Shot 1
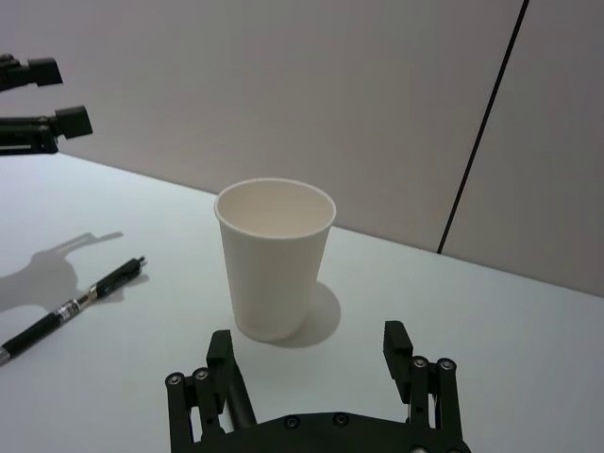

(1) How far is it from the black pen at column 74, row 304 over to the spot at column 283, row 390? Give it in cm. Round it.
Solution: approx. 19cm
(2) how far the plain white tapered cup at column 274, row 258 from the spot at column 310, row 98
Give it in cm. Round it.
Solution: approx. 23cm
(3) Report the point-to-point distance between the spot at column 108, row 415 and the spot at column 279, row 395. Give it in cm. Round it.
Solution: approx. 12cm
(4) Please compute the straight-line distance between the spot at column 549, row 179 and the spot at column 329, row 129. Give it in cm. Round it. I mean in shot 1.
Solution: approx. 23cm
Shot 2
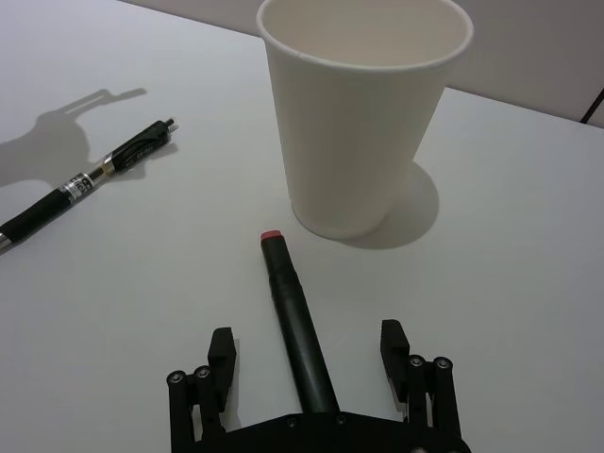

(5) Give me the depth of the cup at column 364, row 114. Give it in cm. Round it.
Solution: approx. 14cm
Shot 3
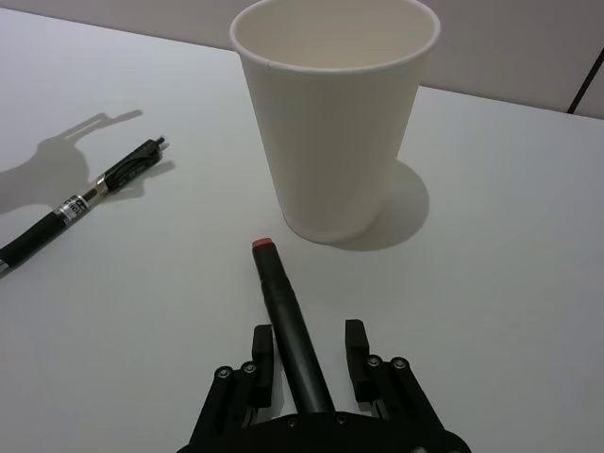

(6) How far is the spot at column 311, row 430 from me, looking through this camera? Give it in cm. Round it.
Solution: approx. 10cm
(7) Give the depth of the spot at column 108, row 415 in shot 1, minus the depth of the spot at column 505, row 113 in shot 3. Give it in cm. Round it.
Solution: -5cm
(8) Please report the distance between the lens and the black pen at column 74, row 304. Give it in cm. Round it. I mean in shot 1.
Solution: approx. 31cm
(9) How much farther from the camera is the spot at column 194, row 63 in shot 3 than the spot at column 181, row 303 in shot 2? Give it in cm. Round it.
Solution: 19cm
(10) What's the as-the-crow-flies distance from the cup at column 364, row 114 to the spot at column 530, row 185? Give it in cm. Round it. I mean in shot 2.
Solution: approx. 17cm
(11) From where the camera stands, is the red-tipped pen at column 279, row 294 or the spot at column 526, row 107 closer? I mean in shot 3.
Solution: the red-tipped pen at column 279, row 294
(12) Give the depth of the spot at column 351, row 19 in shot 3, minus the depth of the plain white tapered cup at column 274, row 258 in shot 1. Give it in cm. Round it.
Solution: -6cm
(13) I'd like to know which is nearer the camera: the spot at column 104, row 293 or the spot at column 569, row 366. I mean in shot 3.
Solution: the spot at column 569, row 366
